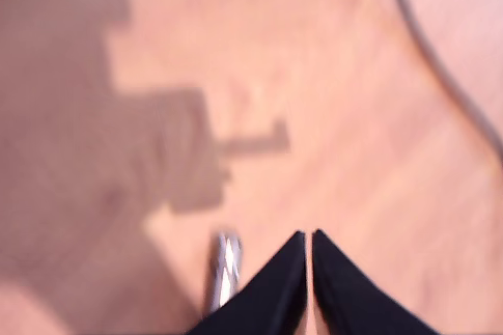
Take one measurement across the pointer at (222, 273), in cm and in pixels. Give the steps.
True size ≈ 1.8 cm
Edge pixels: (208, 272), (239, 276)
Size in the image = √((239 − 208)² + (276 − 272)²) = 31 px
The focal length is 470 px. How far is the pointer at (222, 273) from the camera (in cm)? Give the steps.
Distance = focal length × true size / size in the image = 470 × 1.8 / 31 = 27.3 cm
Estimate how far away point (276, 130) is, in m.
0.293
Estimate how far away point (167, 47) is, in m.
0.278
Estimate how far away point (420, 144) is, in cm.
31.9
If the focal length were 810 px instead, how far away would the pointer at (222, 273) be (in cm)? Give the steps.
Distance = focal length × true size / size in the image = 810 × 1.8 / 31 = 47.0 cm
